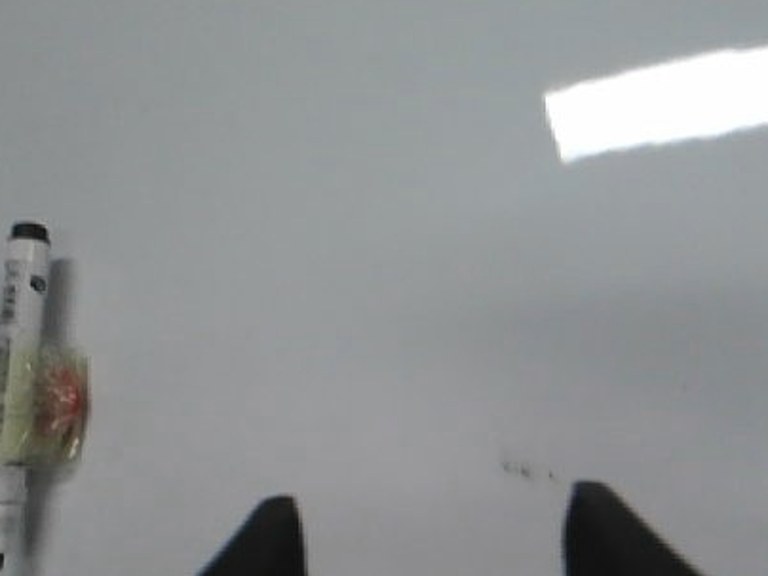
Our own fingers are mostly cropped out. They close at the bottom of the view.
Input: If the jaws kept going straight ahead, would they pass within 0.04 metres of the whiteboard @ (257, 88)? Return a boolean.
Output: false
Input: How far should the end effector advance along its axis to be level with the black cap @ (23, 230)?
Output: 0.256 metres
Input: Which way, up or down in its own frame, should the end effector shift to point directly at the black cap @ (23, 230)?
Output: down
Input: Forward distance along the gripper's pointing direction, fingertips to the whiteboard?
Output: 0.276 metres
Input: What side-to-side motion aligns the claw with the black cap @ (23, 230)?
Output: left by 0.158 metres
